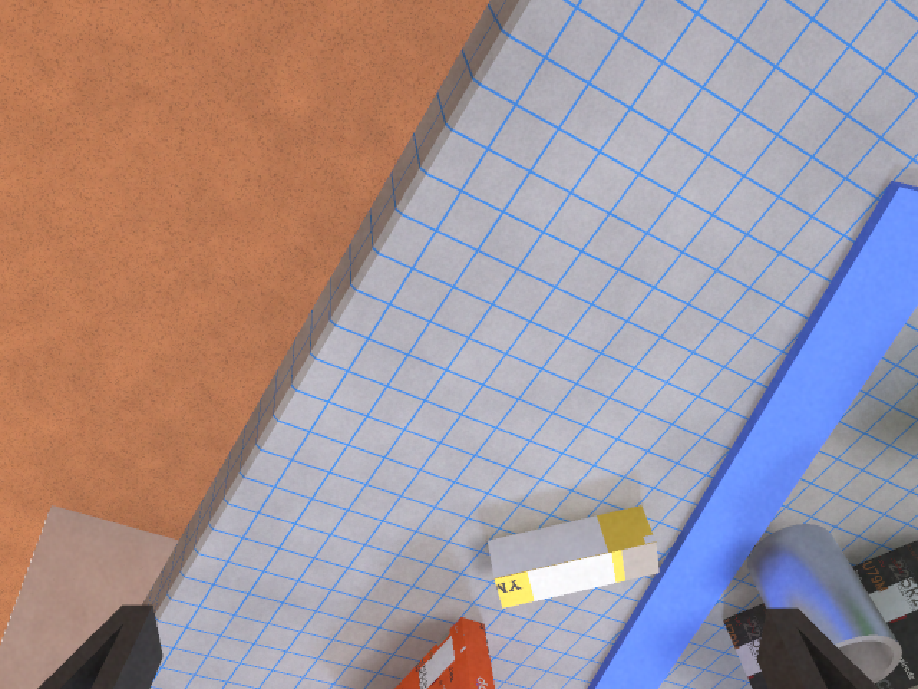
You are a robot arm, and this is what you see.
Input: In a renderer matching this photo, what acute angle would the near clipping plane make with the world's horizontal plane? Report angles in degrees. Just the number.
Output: 37
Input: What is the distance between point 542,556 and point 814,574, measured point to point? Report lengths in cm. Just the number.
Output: 10.9
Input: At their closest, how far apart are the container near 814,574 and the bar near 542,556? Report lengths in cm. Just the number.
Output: 5.2
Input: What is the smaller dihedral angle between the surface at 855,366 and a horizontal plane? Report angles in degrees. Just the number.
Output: 0
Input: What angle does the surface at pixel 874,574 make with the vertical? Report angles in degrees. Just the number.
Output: 0
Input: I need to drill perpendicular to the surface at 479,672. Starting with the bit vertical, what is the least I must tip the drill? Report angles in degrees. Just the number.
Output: 90
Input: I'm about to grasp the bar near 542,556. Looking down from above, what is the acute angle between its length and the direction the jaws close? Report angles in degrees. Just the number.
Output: 12
